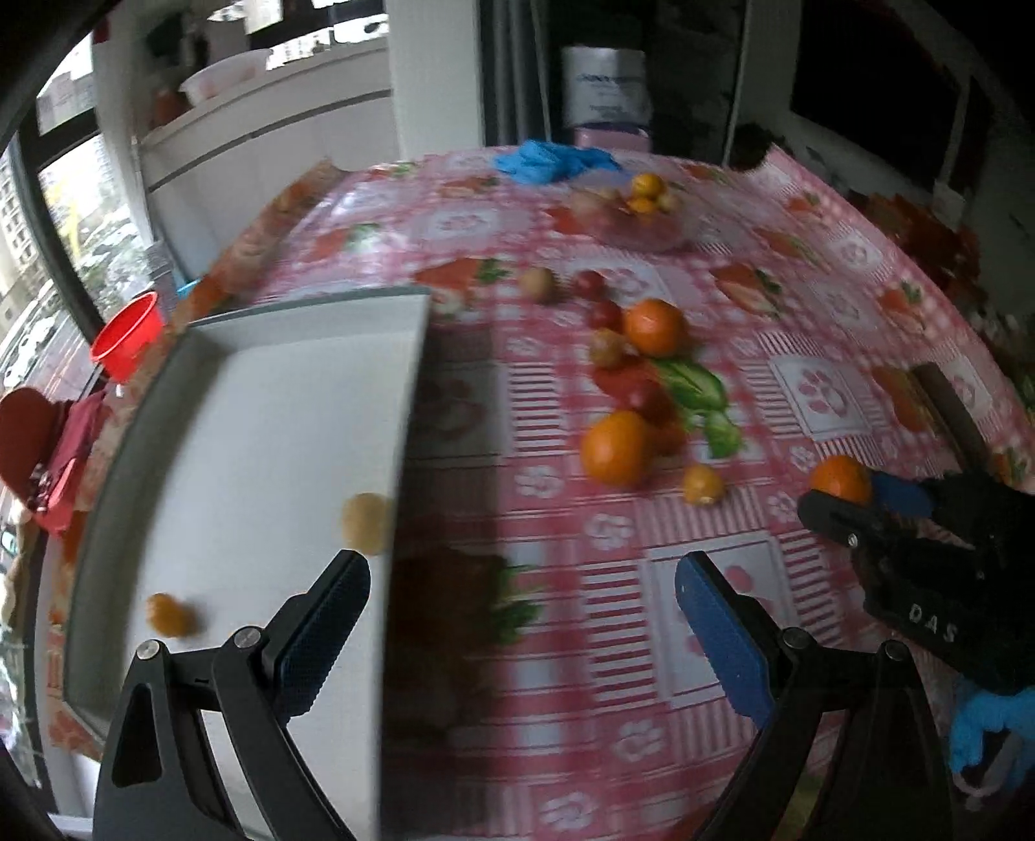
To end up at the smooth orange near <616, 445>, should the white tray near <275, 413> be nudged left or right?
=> right
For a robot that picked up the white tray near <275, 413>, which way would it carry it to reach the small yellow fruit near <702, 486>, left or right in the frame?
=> right
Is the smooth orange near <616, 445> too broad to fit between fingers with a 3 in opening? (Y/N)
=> N
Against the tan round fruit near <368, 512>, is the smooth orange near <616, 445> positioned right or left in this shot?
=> right
